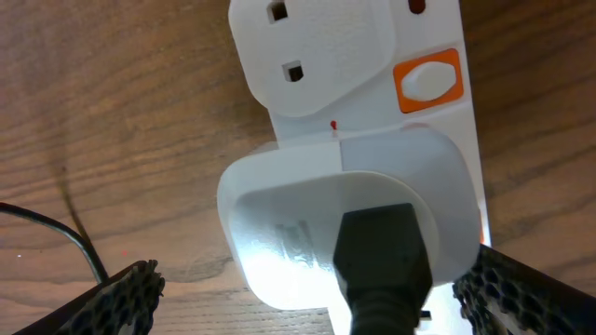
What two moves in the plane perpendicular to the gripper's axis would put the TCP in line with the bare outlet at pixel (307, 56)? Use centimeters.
Shift 0.4cm right and 6.3cm up.
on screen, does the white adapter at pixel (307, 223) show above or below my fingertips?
In the image, the white adapter at pixel (307, 223) is above the fingertips.
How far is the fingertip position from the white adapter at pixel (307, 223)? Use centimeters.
Estimated at 2.8cm.
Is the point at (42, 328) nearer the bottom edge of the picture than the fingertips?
Yes.
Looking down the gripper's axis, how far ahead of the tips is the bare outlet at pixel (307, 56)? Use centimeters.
The bare outlet at pixel (307, 56): 2.6cm.
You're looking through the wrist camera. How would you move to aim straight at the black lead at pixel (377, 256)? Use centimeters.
Just 1.5cm right and 3.5cm up.
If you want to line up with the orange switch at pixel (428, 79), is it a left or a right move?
It's right for the orange switch at pixel (428, 79).
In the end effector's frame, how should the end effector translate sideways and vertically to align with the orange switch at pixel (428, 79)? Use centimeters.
Move 4.1cm right and 5.7cm up.
